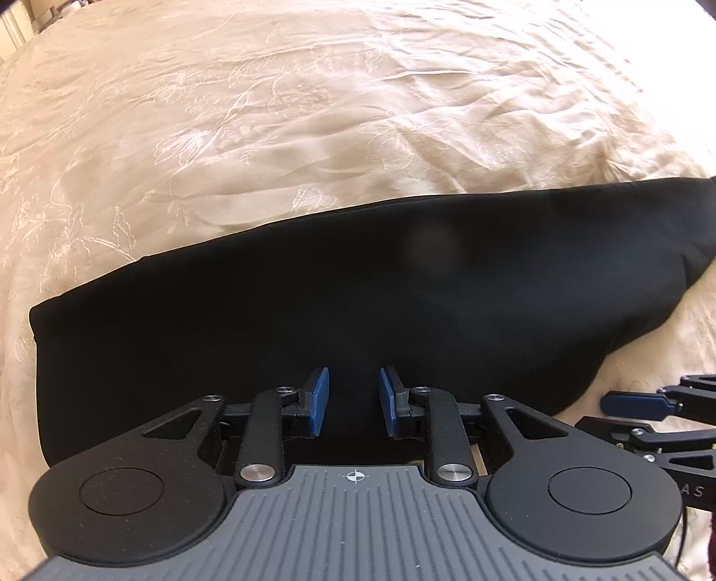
Between the point at (362, 355) and the point at (144, 445), the more distant from the lens is the point at (362, 355).
The z-distance from the camera to the point at (336, 407) is 6 in.
distance from the point at (401, 423) to the point at (362, 355) is roughly 3 in
The estimated distance from the point at (144, 445) to the point at (92, 352) is 6 in.
The camera sees the point at (401, 423) at a depth of 4 in.
